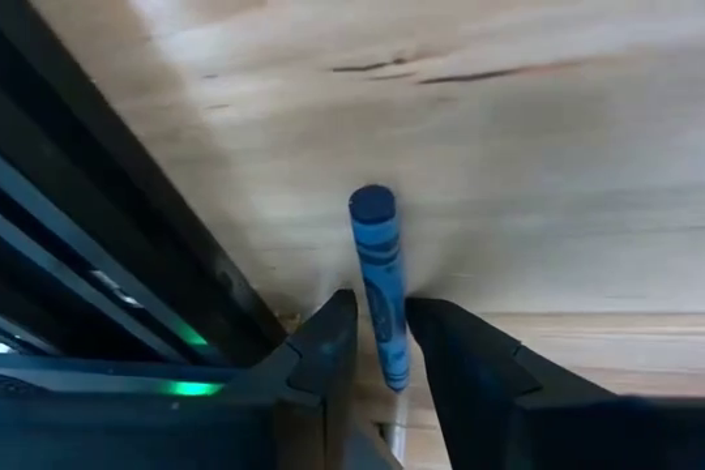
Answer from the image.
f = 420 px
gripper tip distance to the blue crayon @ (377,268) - 3.4 centimeters.
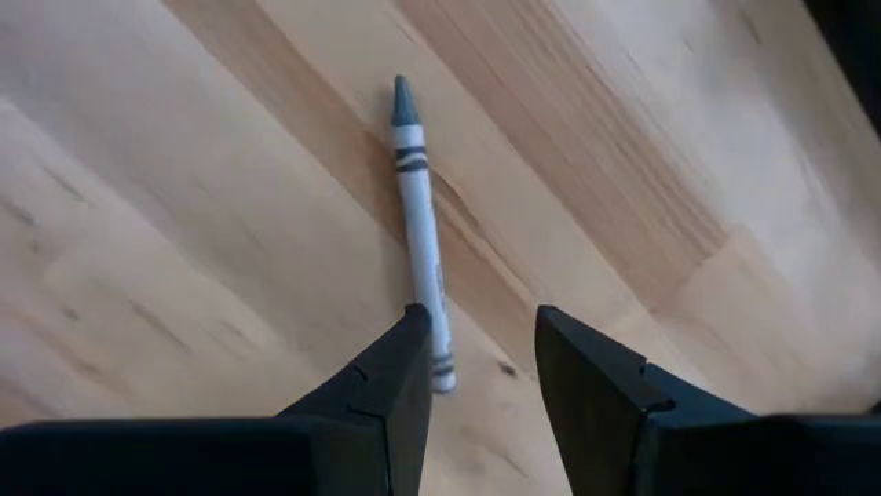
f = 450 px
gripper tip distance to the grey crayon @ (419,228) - 3.4 centimeters.
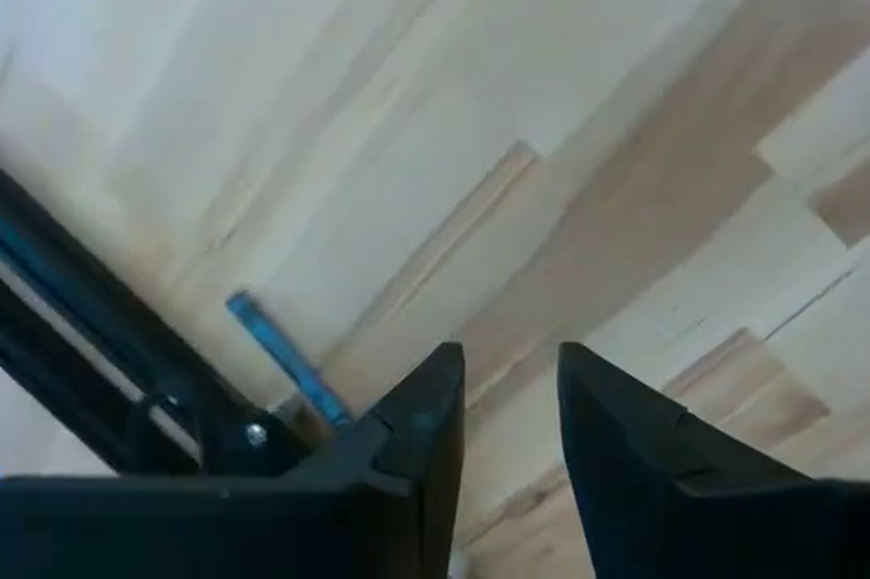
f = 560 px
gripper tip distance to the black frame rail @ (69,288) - 23.4 centimeters.
